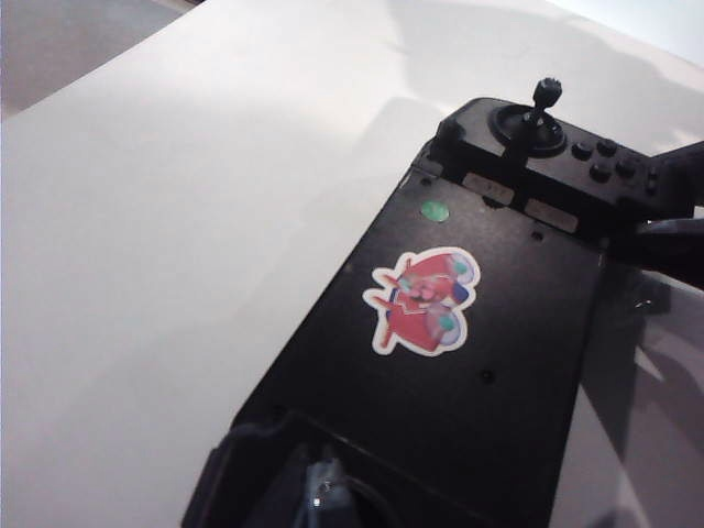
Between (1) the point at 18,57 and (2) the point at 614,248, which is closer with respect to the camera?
(2) the point at 614,248

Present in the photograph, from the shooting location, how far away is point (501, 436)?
134mm

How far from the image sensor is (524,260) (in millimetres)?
176

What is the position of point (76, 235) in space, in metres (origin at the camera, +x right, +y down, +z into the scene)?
(-0.102, -0.011, 0.180)

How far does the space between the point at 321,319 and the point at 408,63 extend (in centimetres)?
20.9

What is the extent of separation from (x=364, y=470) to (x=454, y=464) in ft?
0.077

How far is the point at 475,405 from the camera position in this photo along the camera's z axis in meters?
0.138

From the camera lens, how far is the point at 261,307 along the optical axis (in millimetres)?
178

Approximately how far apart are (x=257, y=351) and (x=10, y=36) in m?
1.618

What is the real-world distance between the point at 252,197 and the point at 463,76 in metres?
0.166

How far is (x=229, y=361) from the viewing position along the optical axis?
16.3 centimetres

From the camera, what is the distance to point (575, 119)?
29.9 cm

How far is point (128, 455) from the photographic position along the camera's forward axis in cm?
14.0

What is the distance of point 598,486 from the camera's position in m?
0.162

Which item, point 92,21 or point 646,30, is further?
point 92,21

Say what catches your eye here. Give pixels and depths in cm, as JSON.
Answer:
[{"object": "red-and-white sticker", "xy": [424, 300], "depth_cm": 15.7}]

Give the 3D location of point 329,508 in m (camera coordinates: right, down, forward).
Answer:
(-0.005, 0.038, 0.078)

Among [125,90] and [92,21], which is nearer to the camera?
[125,90]
